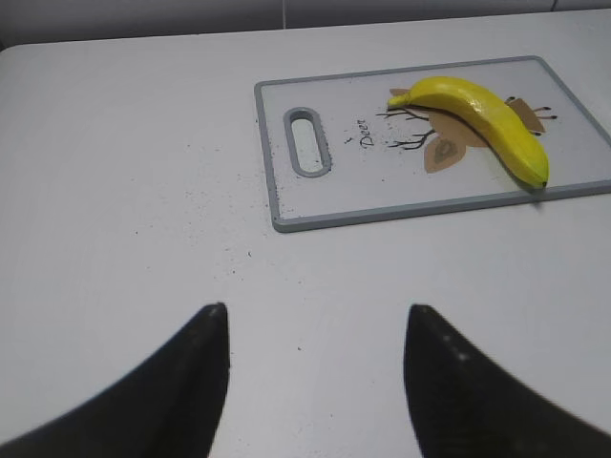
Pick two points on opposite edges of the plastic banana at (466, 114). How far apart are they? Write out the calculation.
Physical size ≈ 16.1 cm
Endpoints: (413, 85), (547, 159)
Size in the image = √((547 − 413)² + (159 − 85)²) = 153 px
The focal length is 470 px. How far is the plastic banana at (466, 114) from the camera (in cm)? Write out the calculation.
Depth = focal length × physical size ÷ size in the image = 470 × 16.1 ÷ 153 = 49.5 cm
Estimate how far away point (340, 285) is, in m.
0.390
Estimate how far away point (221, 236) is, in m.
0.422
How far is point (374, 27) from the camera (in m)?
0.654
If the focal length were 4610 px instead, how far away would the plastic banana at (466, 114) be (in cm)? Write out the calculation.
Depth = focal length × physical size ÷ size in the image = 4610 × 16.1 ÷ 153 = 485.1 cm
